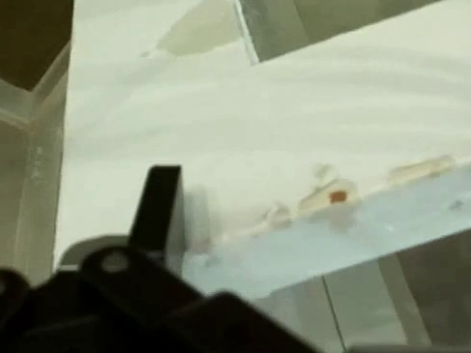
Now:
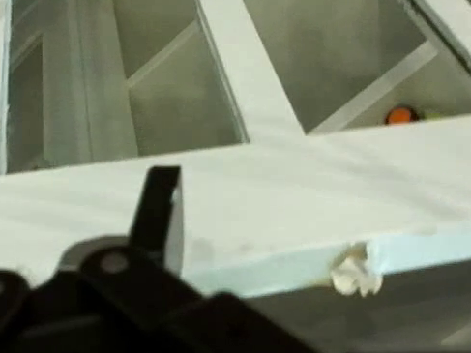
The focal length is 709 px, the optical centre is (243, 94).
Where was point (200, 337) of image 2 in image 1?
on the gripper
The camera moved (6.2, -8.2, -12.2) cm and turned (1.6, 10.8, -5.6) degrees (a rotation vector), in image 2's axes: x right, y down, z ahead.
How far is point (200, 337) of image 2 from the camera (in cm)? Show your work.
Same point in image 1: it moves with the camera, so can't triangulate
Depth by eye ≈ 9.0 cm
